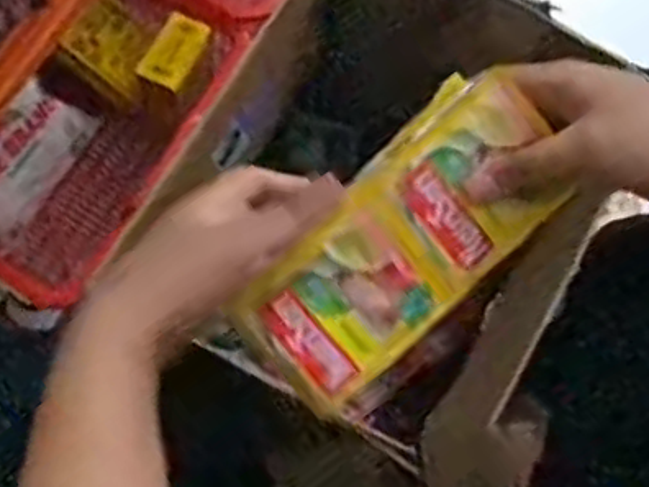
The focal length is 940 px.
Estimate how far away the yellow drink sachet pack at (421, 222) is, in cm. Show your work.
Endpoints: (537, 108), (279, 377)
True size ≈ 17.6 cm
Size in the image = sqrt((537 - 279)^2 + (377 - 108)^2) = 373 px
Distance = focal length * true size / size in the image = 940 * 17.6 / 373 = 44.4 cm
